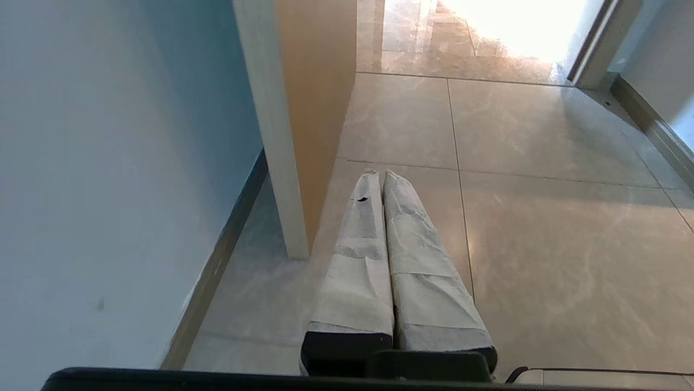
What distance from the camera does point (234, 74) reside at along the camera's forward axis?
0.83 m

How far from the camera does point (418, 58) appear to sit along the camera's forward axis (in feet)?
5.51

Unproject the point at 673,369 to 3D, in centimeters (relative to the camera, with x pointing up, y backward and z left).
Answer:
(-33.5, -70.1, -65.1)

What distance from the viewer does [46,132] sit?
15.32 inches

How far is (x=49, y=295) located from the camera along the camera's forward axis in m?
0.41

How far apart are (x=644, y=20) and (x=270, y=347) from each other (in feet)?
5.53

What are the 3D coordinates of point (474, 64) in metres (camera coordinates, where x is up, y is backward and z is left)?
(0.636, -1.633, -0.595)

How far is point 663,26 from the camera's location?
4.038 feet

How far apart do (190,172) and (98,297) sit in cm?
28.0

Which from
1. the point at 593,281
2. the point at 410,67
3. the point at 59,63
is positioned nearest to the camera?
the point at 59,63

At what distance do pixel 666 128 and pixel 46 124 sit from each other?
161.7 cm

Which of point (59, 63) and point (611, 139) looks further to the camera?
point (611, 139)

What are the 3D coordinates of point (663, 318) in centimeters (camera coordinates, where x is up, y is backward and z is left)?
(-25.8, -77.3, -70.1)

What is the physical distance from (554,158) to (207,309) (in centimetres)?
113.4

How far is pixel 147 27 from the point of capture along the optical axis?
1.726 feet

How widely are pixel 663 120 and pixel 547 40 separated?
859 mm

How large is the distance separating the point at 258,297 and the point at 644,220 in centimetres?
105.7

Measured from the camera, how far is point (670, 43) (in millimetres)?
1194

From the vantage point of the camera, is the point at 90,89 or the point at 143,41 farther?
the point at 143,41

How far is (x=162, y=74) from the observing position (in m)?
0.58

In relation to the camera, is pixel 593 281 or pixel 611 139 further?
pixel 611 139

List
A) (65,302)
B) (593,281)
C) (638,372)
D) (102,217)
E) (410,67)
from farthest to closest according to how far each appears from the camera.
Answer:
(410,67) > (593,281) > (638,372) > (102,217) > (65,302)

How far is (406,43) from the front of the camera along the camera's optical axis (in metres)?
1.79
